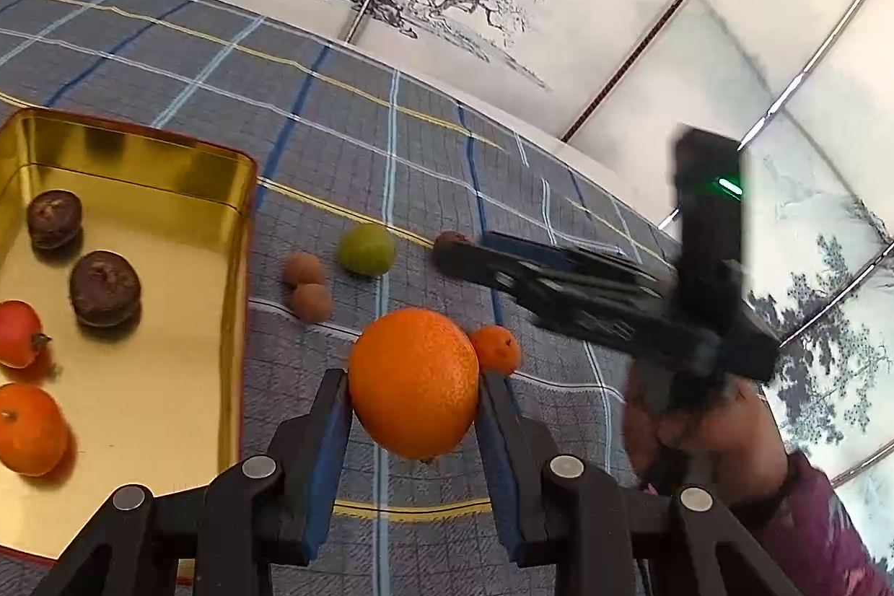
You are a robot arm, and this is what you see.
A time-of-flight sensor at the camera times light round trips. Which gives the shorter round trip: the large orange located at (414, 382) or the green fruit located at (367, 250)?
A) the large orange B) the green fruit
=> A
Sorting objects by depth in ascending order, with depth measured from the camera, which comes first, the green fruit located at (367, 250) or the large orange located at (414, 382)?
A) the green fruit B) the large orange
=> B
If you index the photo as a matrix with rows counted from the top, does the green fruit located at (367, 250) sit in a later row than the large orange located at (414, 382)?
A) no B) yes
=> A
